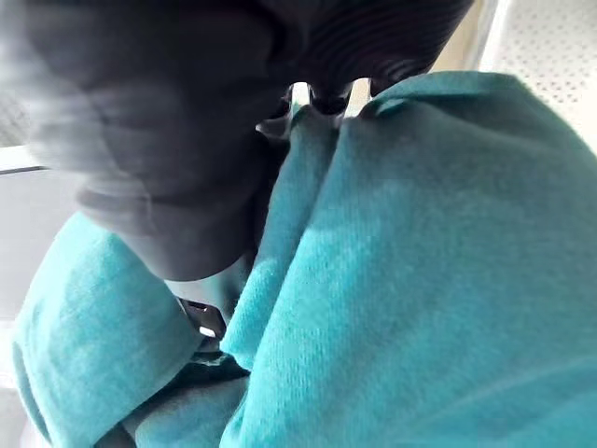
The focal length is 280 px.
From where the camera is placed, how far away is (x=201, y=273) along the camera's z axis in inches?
3.01

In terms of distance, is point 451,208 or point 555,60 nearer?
point 451,208

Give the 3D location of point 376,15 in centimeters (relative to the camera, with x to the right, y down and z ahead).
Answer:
(1.5, -3.7, 4.7)

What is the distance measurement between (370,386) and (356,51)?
6.8 centimetres

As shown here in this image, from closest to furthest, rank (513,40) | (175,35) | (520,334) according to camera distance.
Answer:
(175,35), (520,334), (513,40)

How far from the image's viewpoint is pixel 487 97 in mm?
63

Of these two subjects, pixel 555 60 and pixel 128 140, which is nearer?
pixel 128 140

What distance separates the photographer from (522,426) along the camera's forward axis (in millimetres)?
64

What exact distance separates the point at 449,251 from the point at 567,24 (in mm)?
388

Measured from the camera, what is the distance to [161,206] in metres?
0.064

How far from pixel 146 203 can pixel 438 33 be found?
0.227 ft

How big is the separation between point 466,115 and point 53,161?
81 millimetres

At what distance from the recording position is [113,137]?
40 millimetres

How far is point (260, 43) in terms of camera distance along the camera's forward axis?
42 mm

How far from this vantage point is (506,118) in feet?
0.204

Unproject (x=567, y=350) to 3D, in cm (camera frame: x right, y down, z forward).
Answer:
(5.4, 2.3, 5.4)

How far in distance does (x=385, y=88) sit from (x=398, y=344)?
0.188 feet

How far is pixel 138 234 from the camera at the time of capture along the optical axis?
0.067 m

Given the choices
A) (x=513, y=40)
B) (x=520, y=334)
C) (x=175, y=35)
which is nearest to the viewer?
(x=175, y=35)

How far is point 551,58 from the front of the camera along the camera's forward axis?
0.944ft

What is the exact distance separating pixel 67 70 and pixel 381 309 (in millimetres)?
62

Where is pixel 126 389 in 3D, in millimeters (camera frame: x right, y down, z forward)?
(-53, 51, 92)

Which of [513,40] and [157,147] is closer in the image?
[157,147]
